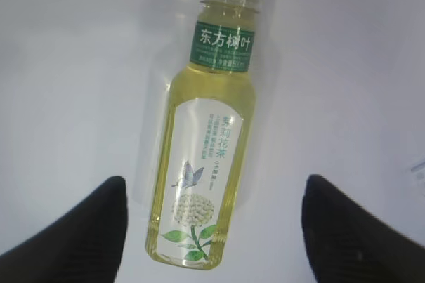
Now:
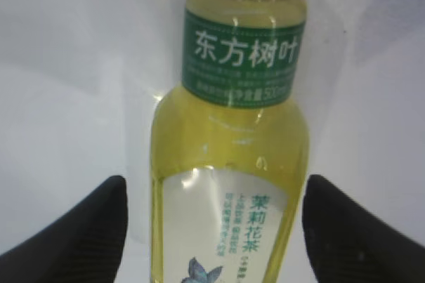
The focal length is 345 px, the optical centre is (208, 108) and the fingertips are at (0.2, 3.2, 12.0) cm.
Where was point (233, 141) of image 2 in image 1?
[215, 85]
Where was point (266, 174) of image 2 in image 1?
[232, 104]
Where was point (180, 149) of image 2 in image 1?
[187, 90]
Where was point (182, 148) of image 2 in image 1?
[188, 89]
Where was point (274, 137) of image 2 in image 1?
[236, 87]
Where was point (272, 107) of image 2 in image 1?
[236, 72]
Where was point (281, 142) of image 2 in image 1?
[240, 91]
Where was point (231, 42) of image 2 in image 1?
[218, 34]
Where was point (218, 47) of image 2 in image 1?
[212, 36]
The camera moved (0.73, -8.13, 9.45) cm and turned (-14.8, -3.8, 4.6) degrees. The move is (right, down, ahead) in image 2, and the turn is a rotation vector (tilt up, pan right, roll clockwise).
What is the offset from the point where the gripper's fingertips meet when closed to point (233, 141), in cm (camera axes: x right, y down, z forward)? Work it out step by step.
Same point in image 1: (215, 85)
Lens distortion: small
Without the rotation = (215, 85) rotated by (14.8, 3.8, -4.6) degrees = (233, -10)
Disparity in y = -10 - 141 = -151 px
Pixels from centre = -10 - 108 = -118 px
Depth = (focal length · move down - pixels from centre · move ahead) / disparity = (345 · (-8.13) - (-118) · 9.45) / (-151) = (-2804.85 - (-1115.1)) / (-151) = -1689.75 / (-151) = 11.2 cm
Right of the camera = (x - centre x) · depth / focal length = (233 - 208) · 11.2 / 345 = 0.8 cm
Down from the camera = (y - centre y) · depth / focal length = (141 - 108) · 11.2 / 345 = 1.1 cm
Offset = (right, down, depth) - fingertips = (0.8, 1.1, 11.2) - (0.2, 3.2, 12.0) = (0.6, -2.1, -0.8) cm
Would closing now pinch that exact spot? no
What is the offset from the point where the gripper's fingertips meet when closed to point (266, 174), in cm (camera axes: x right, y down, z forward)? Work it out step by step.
Same point in image 1: (232, 104)
Lens distortion: small
Without the rotation = (232, 104) rotated by (14.8, 3.8, -4.6) degrees = (252, 9)
Disparity in y = 9 - 174 = -165 px
Pixels from centre = 9 - 108 = -99 px
Depth = (focal length · move down - pixels from centre · move ahead) / disparity = (345 · (-8.13) - (-99) · 9.45) / (-165) = (-2804.85 - (-935.55)) / (-165) = -1869.3 / (-165) = 11.3 cm
Right of the camera = (x - centre x) · depth / focal length = (266 - 208) · 11.3 / 345 = 1.9 cm
Down from the camera = (y - centre y) · depth / focal length = (174 - 108) · 11.3 / 345 = 2.2 cm
Offset = (right, down, depth) - fingertips = (1.9, 2.2, 11.3) - (0.2, 3.2, 12.0) = (1.7, -1.0, -0.7) cm
Would closing now pinch that exact spot? maybe
